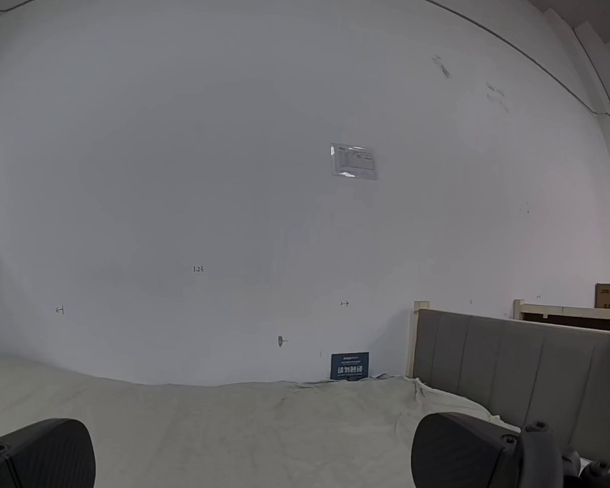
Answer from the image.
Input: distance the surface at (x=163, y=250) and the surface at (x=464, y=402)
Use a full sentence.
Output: Going straight from the surface at (x=163, y=250) to the surface at (x=464, y=402) covers 121.2 centimetres.
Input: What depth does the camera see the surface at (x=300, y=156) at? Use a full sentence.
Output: The distance between the lens and the surface at (x=300, y=156) is 124.7 centimetres.
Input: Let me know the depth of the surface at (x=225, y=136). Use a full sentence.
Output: The range from the camera to the surface at (x=225, y=136) is 118.1 centimetres.
